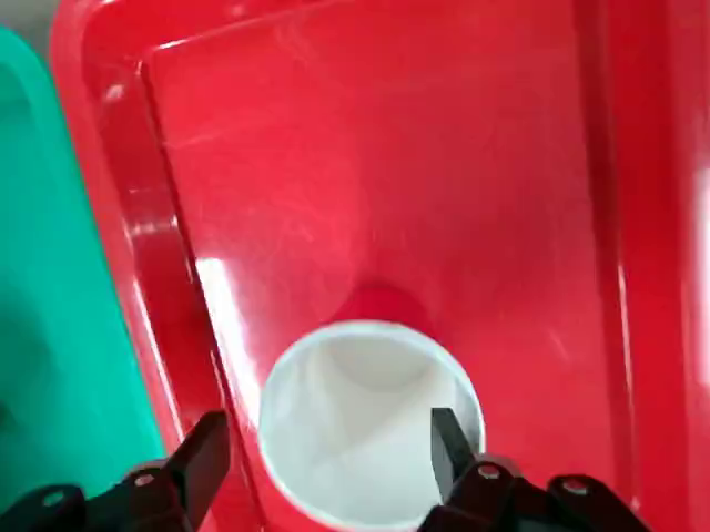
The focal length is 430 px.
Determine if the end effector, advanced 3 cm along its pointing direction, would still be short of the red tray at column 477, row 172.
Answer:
yes
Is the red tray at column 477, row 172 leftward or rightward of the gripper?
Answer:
right
